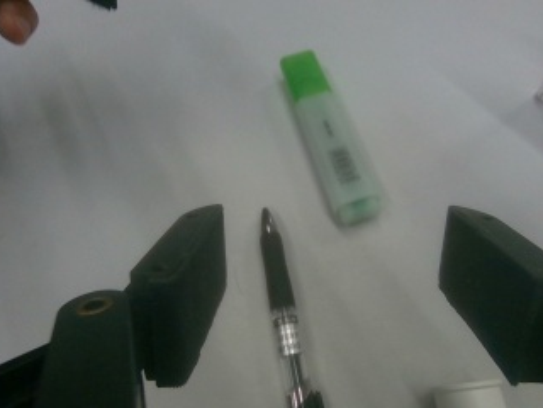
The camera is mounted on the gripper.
Input: Which has the larger distance to the camera, the black pen located at (280, 298) or pixel (163, 187)? Tell me briefly.
Output: For the black pen located at (280, 298) versus pixel (163, 187), the deeper object is pixel (163, 187).
Input: Which has the larger distance to the camera, pixel (211, 68) or pixel (421, 177)? Tell me briefly.
Output: For pixel (211, 68) versus pixel (421, 177), the deeper object is pixel (211, 68).
Input: Which has the larger distance to the camera, pixel (207, 153) or pixel (229, 301)? Tell me briefly.
Output: For pixel (207, 153) versus pixel (229, 301), the deeper object is pixel (207, 153).
